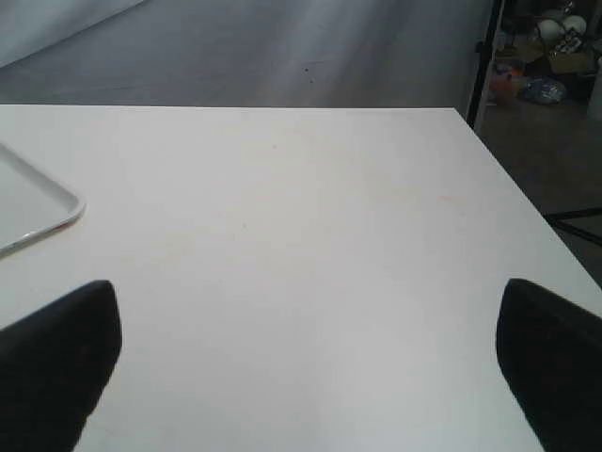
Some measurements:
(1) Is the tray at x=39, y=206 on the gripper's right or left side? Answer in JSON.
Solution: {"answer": "left"}
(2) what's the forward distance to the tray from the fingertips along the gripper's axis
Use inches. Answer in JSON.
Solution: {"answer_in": 13.2}
